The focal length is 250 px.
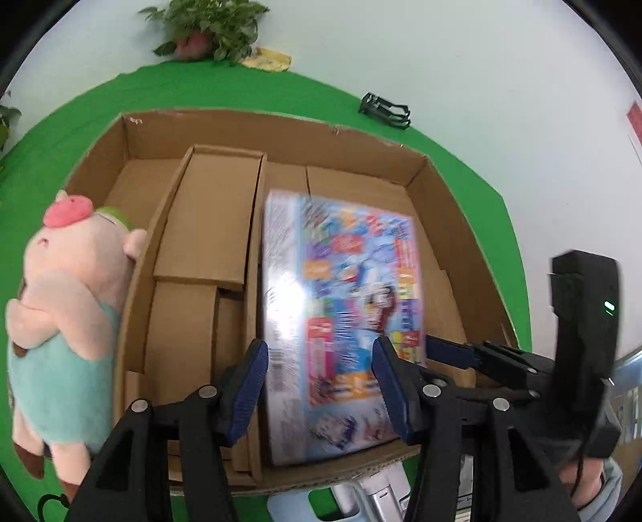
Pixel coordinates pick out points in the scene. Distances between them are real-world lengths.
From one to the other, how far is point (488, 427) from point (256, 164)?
265 mm

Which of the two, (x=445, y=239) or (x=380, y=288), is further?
(x=445, y=239)

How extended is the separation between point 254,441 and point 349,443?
0.201 feet

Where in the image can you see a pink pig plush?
(72, 281)

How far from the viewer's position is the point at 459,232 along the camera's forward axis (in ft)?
0.875

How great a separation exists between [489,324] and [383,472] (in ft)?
0.614

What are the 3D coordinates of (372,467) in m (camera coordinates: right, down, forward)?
(0.032, 0.117, 0.115)

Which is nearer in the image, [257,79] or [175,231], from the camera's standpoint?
[175,231]

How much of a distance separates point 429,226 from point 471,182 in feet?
1.563

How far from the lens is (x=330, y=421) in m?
0.135

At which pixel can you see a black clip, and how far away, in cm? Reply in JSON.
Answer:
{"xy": [384, 110], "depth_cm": 57.9}

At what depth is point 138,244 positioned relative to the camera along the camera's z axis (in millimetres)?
149

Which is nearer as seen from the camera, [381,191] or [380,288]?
[380,288]

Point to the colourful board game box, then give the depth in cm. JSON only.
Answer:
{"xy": [341, 321], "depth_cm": 15.4}

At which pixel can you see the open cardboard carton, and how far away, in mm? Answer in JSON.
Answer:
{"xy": [280, 120], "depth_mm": 263}

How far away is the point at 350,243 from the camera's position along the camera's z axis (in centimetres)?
16.8

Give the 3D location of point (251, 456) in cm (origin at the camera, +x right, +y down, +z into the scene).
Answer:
(-3.8, 10.1, 10.6)

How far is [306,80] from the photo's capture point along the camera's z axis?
62.8 cm

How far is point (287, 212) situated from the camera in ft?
0.513

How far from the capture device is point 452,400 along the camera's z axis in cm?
6.7

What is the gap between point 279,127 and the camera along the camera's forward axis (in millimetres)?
273
